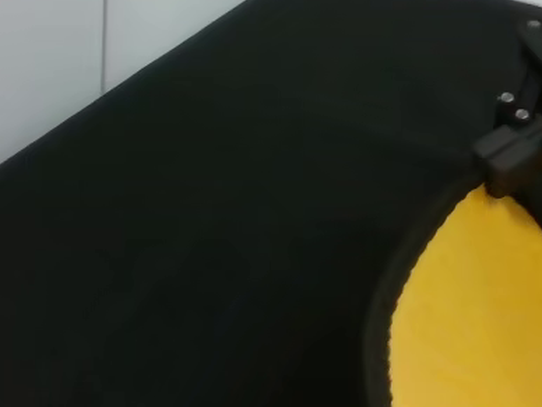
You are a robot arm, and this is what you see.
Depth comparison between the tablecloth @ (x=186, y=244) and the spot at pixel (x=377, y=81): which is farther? spot at pixel (x=377, y=81)
